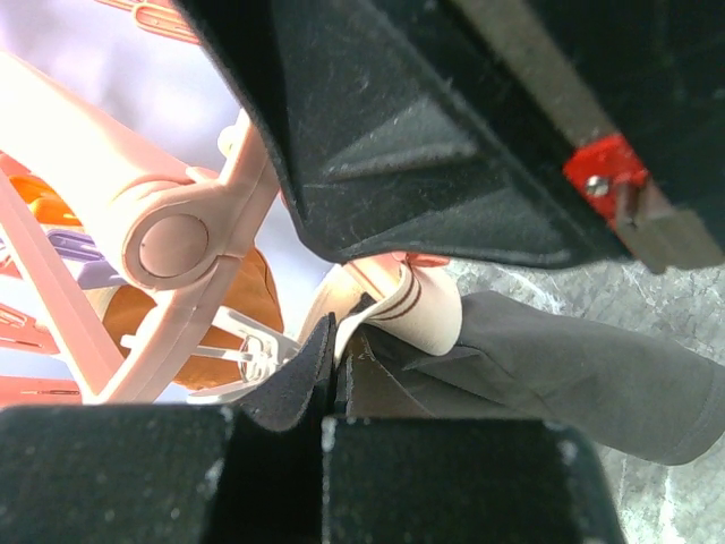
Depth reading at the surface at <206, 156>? 46.5 cm
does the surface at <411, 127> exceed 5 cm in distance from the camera Yes
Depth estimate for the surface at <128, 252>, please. 9.1 cm
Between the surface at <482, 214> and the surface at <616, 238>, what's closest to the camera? The surface at <616, 238>
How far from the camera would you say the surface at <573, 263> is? 6.1 cm
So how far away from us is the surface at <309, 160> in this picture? 8.4 cm
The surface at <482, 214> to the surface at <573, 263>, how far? 1.8 cm
